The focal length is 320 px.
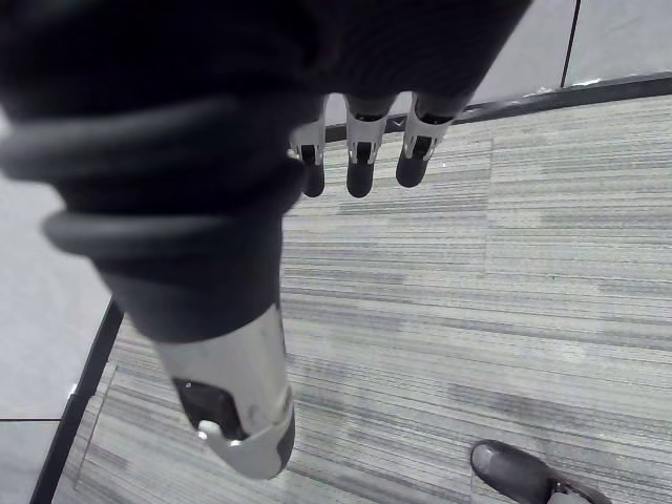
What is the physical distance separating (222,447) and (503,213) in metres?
0.70

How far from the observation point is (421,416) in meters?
0.57

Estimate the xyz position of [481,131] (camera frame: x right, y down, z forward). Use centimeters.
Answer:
(36.9, -31.0, 75.9)

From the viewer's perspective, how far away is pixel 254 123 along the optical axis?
0.135ft

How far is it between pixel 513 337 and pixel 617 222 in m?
0.28

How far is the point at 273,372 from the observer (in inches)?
2.96

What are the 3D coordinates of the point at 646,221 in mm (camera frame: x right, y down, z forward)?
(554, -70, 544)

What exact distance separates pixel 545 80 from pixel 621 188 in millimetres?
249

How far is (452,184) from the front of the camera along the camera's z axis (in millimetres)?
735

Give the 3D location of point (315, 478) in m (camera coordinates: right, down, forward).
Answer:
(-0.021, 0.413, 0.605)

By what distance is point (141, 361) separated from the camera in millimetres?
975

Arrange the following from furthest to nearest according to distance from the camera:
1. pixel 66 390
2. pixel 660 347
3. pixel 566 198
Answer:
pixel 66 390 → pixel 566 198 → pixel 660 347

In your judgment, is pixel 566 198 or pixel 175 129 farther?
pixel 566 198

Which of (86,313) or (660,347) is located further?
(86,313)

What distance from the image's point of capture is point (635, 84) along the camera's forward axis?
0.59 m

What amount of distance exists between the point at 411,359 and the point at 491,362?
0.458 ft

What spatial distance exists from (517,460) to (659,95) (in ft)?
2.40

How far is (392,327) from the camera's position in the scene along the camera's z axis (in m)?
0.66

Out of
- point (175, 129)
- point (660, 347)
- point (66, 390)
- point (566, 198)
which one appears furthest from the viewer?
point (66, 390)

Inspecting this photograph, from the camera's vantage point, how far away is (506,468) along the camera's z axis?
1.615 ft

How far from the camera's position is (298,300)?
797 millimetres

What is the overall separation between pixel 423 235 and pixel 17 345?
0.99 metres

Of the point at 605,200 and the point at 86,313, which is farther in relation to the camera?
the point at 86,313
